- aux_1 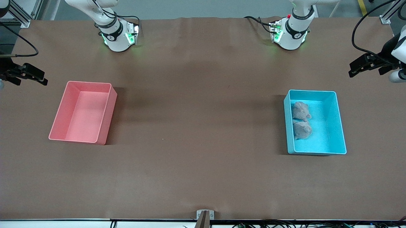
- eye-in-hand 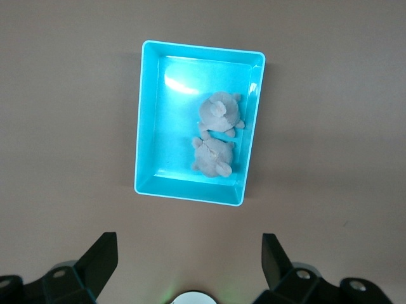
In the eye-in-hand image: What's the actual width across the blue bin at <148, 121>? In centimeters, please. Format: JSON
{"estimate_cm": 24.5}
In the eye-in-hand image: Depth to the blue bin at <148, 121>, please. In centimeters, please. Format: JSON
{"estimate_cm": 56.1}
